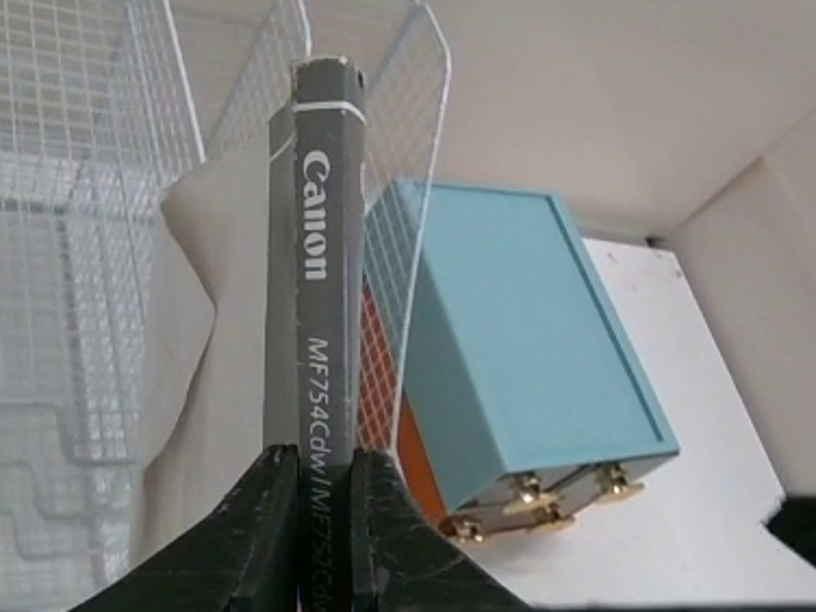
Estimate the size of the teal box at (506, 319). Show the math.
True size ≈ 23.3 cm
Opposite edges: (460, 185), (563, 483)
Apparent size = sqrt((563 - 460)^2 + (483 - 185)^2) = 315 px
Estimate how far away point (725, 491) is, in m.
0.828
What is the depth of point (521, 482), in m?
0.543
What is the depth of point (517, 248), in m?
0.631
